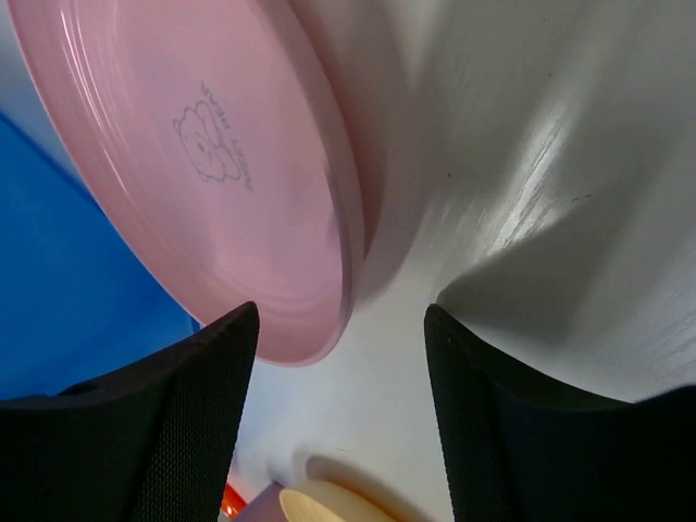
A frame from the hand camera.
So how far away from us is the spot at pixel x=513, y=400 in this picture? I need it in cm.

7cm

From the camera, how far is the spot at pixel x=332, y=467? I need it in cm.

31cm

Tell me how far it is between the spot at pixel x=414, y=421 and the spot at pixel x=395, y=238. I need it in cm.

10cm

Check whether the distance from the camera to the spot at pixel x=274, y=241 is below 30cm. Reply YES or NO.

YES

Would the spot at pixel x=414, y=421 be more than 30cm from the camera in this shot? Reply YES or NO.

NO

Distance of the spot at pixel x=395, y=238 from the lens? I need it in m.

0.14m

